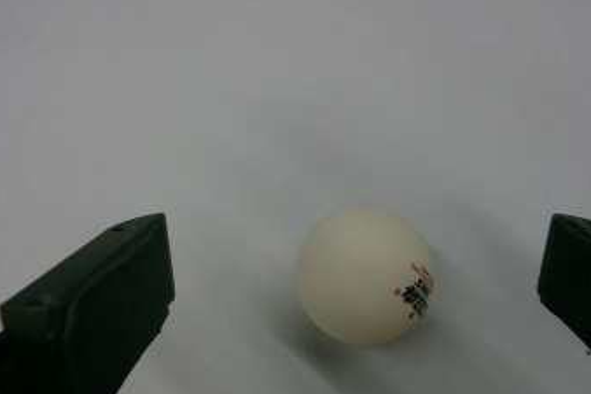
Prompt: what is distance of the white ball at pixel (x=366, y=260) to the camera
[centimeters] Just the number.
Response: 9.5

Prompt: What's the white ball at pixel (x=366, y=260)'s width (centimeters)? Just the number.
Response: 3.6

